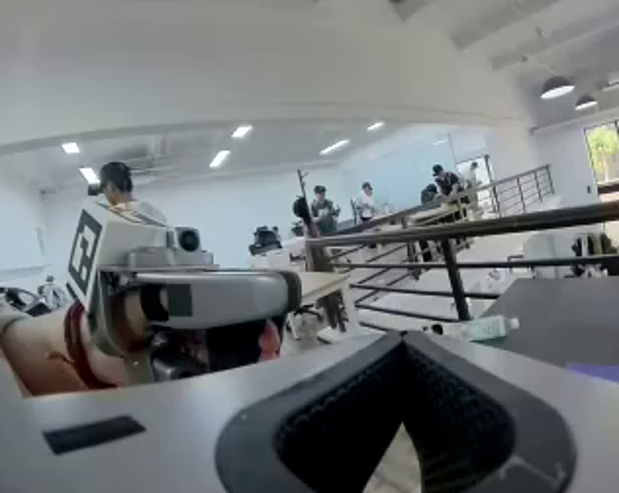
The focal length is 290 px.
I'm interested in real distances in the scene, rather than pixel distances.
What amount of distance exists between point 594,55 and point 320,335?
21.807 feet

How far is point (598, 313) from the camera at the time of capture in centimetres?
60.7

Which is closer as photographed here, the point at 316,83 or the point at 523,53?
the point at 316,83

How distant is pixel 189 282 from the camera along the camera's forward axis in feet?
0.63

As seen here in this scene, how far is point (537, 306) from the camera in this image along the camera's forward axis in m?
0.82

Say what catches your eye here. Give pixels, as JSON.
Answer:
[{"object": "notebook", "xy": [596, 370]}]

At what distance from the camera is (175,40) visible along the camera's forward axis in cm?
205.1

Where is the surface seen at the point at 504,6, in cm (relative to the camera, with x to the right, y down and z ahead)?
(255.3, -338.8, 266.2)

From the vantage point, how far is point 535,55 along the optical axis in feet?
11.27

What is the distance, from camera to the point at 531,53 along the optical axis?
337.6 cm

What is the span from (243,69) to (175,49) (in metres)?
0.59

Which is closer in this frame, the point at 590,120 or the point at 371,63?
the point at 371,63

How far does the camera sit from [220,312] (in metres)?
0.19

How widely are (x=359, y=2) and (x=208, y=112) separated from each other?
2.27 meters

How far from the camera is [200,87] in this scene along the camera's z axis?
2.19m

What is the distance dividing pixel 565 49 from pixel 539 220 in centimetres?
551.8

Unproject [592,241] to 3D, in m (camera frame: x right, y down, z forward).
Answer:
(6.042, 0.197, 4.571)

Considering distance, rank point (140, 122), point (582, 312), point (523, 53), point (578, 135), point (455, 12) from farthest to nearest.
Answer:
point (578, 135), point (523, 53), point (455, 12), point (140, 122), point (582, 312)
